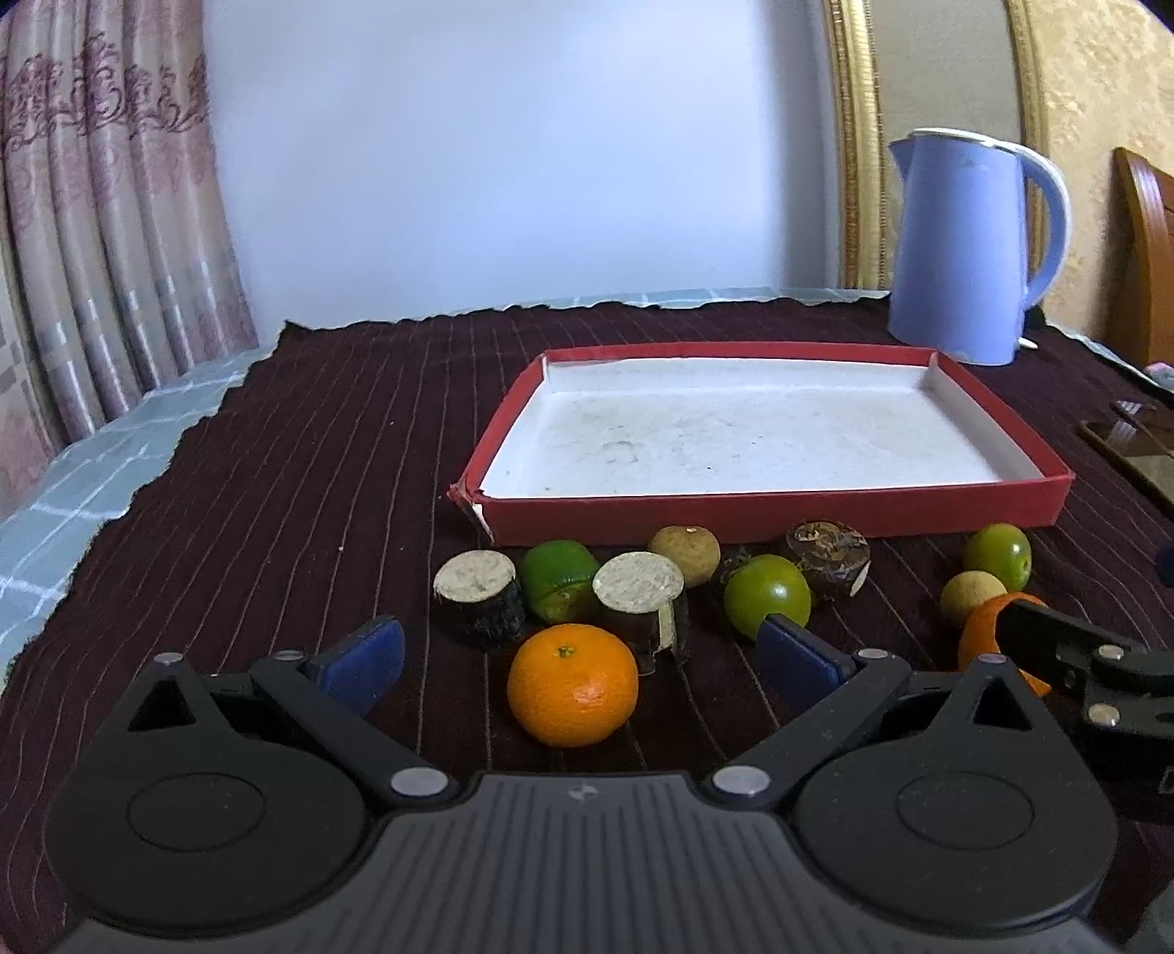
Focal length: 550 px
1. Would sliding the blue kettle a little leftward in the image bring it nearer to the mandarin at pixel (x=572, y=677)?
Yes
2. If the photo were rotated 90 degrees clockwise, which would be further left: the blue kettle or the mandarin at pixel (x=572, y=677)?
The mandarin
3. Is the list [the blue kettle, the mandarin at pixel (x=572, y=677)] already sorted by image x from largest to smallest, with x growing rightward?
Yes
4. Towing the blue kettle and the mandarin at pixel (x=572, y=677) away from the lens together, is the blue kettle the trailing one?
No
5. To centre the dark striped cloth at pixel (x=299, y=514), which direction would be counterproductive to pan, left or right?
Right
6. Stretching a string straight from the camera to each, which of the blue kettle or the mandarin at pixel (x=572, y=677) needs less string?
The mandarin
